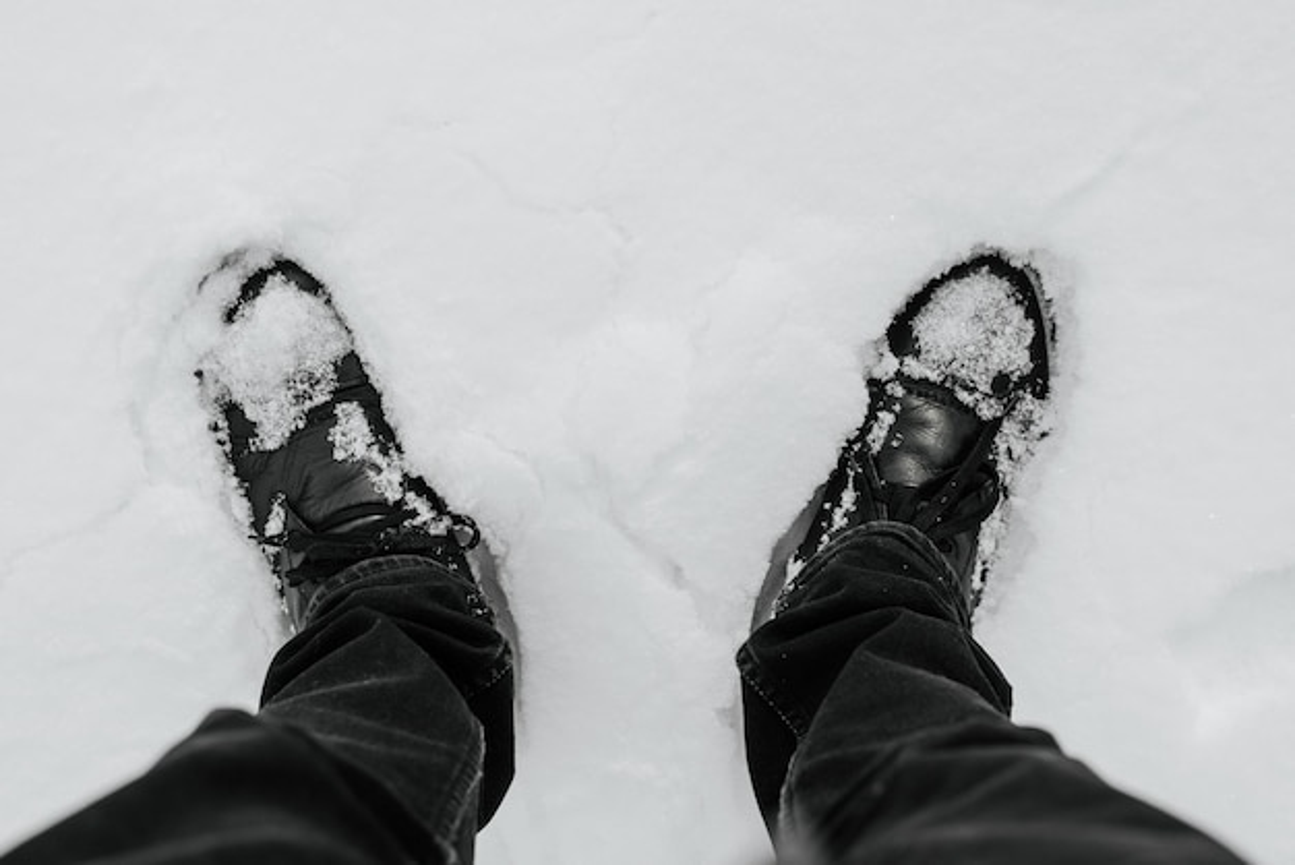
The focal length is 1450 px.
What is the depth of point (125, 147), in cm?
83.6
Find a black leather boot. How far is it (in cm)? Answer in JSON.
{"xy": [315, 437], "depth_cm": 84.1}
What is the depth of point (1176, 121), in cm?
81.8
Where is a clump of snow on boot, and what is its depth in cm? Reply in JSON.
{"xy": [278, 361], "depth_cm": 84.4}
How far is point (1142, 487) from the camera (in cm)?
83.3
